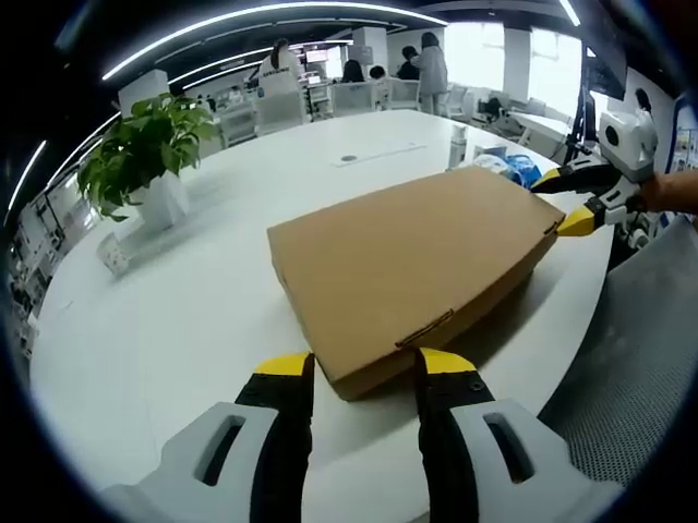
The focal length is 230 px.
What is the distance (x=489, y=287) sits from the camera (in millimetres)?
142

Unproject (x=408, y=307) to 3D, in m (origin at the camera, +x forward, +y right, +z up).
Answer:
(0.133, 0.030, -0.033)

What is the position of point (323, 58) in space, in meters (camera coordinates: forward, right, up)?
(2.493, -0.527, 2.897)

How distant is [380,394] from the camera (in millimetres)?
176

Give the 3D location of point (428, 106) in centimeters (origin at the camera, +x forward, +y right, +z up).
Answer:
(251.1, 91.5, 194.4)

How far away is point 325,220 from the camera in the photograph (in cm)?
19.9

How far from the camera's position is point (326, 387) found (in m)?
0.184

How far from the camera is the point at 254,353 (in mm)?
208

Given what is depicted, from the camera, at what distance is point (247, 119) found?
2.439 m

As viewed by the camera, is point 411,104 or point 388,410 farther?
point 411,104

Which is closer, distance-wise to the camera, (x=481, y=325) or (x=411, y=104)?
(x=481, y=325)

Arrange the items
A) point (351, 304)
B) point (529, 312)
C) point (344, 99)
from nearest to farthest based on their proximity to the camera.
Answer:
point (351, 304)
point (529, 312)
point (344, 99)

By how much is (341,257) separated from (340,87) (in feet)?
7.787

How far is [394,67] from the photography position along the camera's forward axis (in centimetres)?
417.9

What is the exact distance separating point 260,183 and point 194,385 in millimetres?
450

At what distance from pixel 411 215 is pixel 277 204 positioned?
30.2 centimetres

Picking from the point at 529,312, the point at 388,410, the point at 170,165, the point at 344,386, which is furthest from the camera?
the point at 170,165

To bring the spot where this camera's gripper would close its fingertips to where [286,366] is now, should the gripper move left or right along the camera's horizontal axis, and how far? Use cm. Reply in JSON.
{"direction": "left", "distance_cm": 3.0}

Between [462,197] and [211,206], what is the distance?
504 millimetres

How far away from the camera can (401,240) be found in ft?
0.573

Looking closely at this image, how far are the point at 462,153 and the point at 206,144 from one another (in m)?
3.083

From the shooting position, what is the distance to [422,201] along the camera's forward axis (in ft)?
0.702

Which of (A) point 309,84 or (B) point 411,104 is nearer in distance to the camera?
(B) point 411,104

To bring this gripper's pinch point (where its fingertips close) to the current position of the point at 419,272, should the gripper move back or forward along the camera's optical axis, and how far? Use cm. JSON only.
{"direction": "forward", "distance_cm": 2.7}

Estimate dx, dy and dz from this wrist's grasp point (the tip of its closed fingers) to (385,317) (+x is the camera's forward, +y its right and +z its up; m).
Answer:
(0.006, 0.018, 0.013)

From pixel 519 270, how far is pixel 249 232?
0.379 metres

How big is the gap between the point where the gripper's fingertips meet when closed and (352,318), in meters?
0.014
